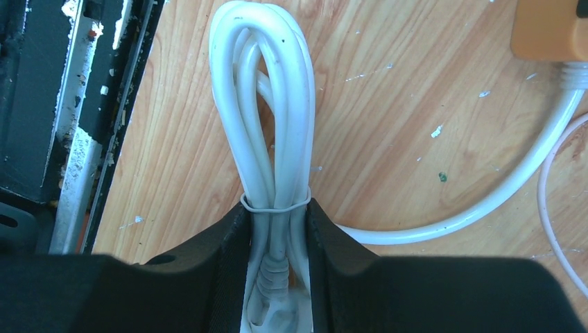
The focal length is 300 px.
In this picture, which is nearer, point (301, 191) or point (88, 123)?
point (301, 191)

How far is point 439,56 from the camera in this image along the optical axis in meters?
0.132

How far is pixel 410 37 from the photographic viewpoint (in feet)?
0.425

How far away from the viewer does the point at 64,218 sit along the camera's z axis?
16.7 cm

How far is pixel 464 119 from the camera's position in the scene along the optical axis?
0.468 ft

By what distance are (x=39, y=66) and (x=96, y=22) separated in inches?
1.40

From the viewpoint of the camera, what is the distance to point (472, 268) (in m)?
0.033

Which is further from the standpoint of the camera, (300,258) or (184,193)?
(184,193)

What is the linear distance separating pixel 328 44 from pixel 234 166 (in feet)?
0.241

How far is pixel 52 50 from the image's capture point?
5.26 inches

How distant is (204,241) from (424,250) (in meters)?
0.133

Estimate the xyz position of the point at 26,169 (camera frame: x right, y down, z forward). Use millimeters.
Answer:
(-139, 3, 155)

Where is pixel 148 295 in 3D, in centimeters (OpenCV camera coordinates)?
(-2.1, 2.0, 4.4)

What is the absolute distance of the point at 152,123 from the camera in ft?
0.476

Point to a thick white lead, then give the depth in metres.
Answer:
(499,198), 0.156 metres

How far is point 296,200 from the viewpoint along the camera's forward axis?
126mm

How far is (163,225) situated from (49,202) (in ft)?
0.213

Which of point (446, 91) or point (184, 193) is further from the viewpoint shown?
point (184, 193)
